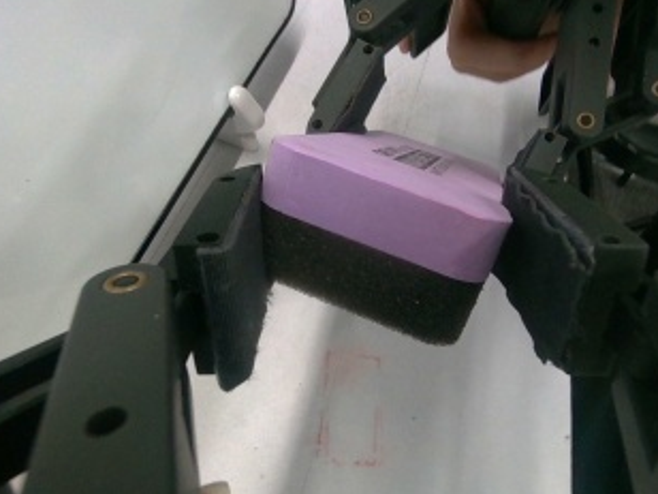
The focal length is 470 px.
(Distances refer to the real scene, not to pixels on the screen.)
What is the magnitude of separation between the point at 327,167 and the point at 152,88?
123 mm

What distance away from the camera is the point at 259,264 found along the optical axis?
107 millimetres

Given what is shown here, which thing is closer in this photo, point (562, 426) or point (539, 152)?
point (539, 152)

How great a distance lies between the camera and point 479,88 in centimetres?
32.4

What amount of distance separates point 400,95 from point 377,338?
6.77 inches

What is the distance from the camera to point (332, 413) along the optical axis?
0.188 meters

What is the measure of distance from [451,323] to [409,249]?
20 mm

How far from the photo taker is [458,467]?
0.185 metres

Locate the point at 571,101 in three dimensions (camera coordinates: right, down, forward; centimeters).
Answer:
(6.8, -4.1, 12.6)

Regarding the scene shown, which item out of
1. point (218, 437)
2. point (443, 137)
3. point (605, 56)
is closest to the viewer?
point (605, 56)

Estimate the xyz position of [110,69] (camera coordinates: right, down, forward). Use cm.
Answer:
(-8.1, -6.5, 17.5)

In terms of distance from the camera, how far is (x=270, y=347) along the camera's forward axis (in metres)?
0.198

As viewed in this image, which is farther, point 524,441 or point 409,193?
point 524,441

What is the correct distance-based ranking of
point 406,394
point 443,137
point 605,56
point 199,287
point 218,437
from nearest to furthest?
1. point 199,287
2. point 605,56
3. point 218,437
4. point 406,394
5. point 443,137

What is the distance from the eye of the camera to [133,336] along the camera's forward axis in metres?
0.069

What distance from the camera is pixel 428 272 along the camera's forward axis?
0.101 m

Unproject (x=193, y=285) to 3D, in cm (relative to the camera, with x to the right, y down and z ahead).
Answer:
(-2.5, 0.7, 8.6)

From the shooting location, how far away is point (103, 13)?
17.5 cm

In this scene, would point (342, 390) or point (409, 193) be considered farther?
point (342, 390)

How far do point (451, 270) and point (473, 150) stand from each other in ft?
0.691

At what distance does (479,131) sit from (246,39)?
15.6 centimetres

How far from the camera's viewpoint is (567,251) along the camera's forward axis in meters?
0.082
